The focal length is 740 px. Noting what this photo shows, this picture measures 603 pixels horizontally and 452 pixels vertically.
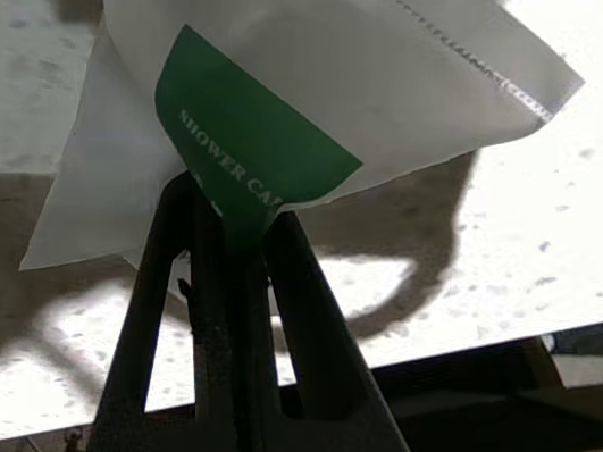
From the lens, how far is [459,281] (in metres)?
0.17

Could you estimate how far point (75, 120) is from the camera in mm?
131

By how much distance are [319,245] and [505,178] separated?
39 mm

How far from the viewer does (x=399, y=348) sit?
0.608ft

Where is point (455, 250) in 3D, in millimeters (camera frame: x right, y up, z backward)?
(32, -5, -166)

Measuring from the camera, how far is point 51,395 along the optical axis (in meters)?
0.18

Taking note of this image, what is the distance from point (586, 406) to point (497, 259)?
0.23 metres

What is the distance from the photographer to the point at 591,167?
0.15 metres

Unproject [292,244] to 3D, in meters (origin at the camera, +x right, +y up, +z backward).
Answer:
(-0.002, -0.003, -0.115)

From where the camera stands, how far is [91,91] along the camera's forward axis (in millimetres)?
127

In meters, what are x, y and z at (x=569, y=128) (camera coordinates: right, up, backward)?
(0.048, 0.018, -0.148)

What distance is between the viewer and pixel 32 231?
14.7 cm

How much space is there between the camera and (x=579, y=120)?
147 millimetres

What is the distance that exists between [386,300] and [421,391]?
0.24 m

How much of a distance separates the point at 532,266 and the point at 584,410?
0.725 feet

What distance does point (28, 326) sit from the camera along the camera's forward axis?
6.50 inches
